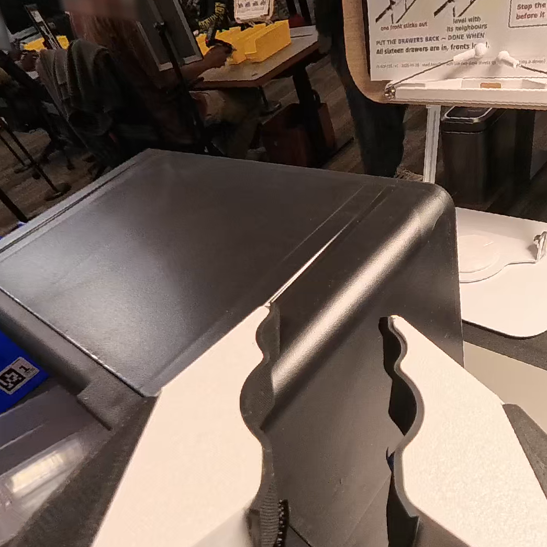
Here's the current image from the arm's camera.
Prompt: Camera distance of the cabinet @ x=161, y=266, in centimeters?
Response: approx. 21.5 centimeters

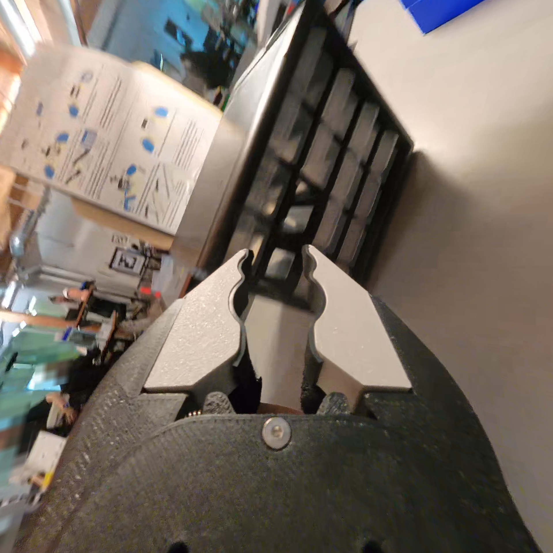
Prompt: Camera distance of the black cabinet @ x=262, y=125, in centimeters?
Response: approx. 19.2 centimeters

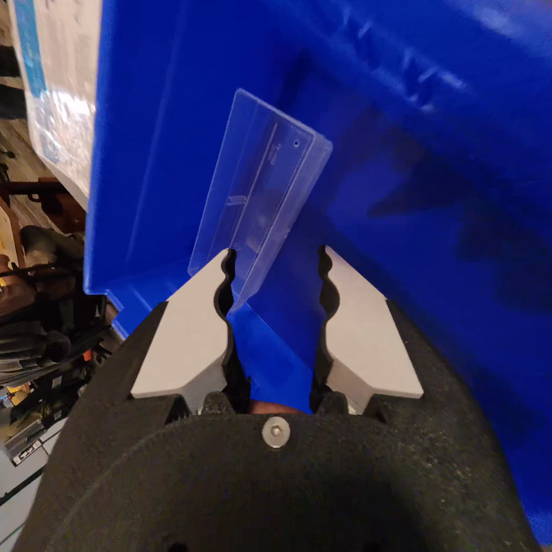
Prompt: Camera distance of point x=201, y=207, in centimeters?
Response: approx. 18.6 centimeters

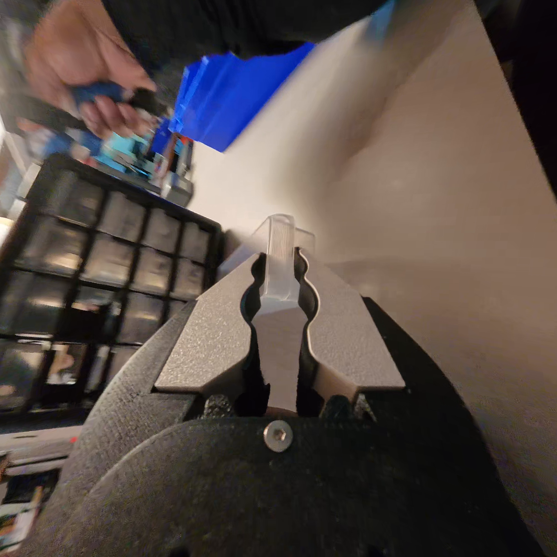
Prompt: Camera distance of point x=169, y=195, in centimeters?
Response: approx. 56.4 centimeters

